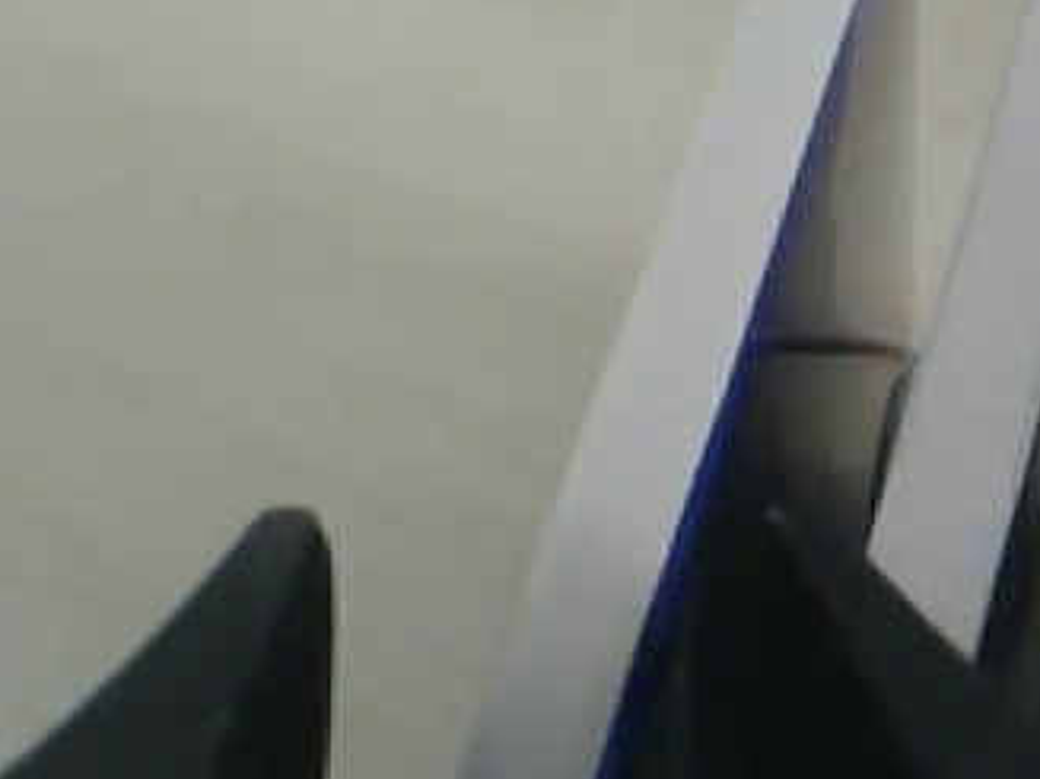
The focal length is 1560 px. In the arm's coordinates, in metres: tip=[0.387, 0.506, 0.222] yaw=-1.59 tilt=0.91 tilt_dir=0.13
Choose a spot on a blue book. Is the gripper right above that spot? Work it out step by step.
Blue book: at (644, 399)
Where the gripper would land: (569, 670)
Offset right in the image ≈ 0.007 m
Offset up in the image ≈ 0.025 m
Image right, in the arm's axes = (cos(yaw), sin(yaw)) = (cos(-1.59), sin(-1.59)) = (-0.019, -1.000)
Image up, in the arm's axes = (-sin(yaw), cos(yaw)) = (1.000, -0.019)
Move = offset right × image right + offset up × image up = 0.007 × (-0.019, -1.000) + 0.025 × (1.000, -0.019) = (0.025, -0.007) m
Target = tip + move = (0.387, 0.506) + (0.025, -0.007) = (0.412, 0.499) m
Length of the move = √(0.025² + (-0.007)²) = 0.026 m
Lined up (within 0.02 m)? 0.026 ≥ 0.02, so no
